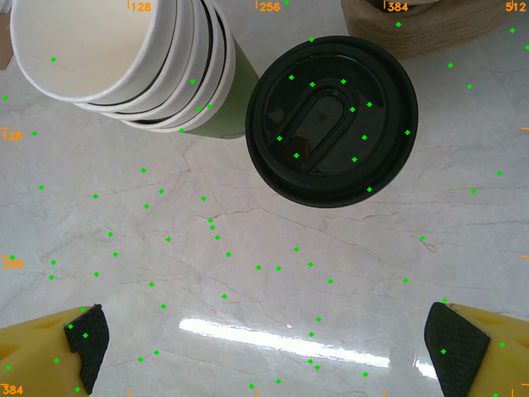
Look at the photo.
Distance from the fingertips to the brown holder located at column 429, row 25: 18 cm.
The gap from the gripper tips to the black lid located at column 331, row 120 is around 10 cm.
